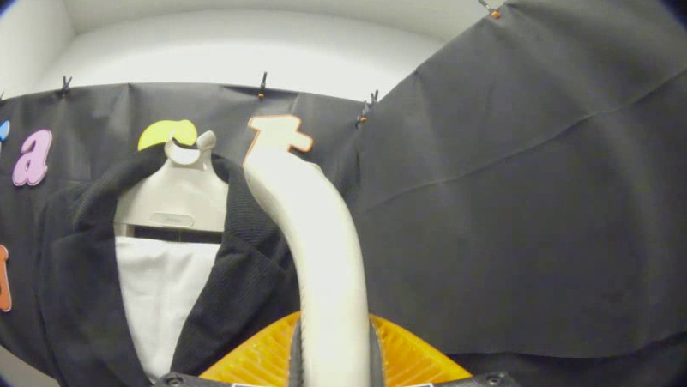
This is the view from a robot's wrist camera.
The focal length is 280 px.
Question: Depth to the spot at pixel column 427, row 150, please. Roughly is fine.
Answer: 0.57 metres

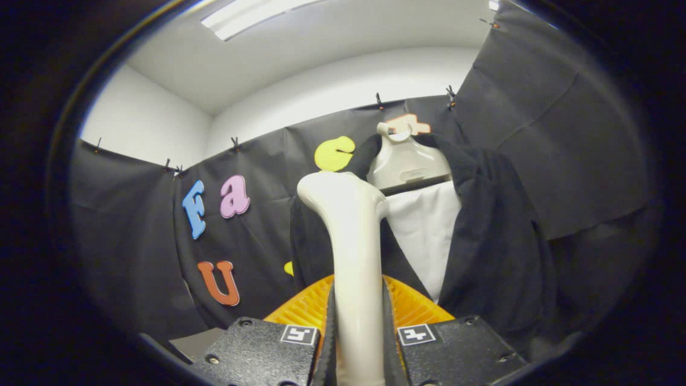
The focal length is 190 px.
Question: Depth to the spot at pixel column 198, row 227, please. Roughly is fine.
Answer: 0.83 metres

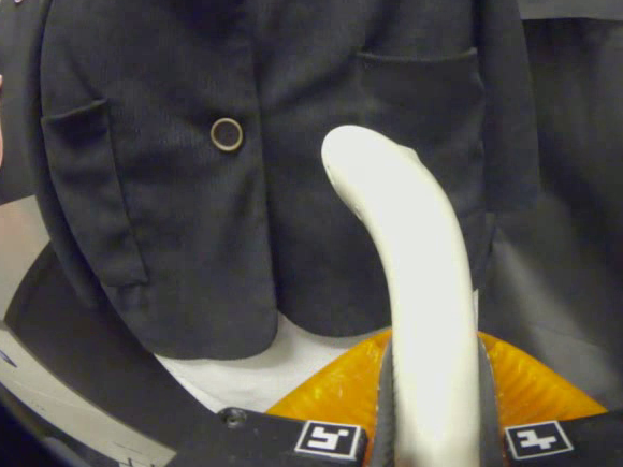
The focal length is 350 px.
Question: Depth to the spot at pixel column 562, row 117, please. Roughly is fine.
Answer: 0.36 metres

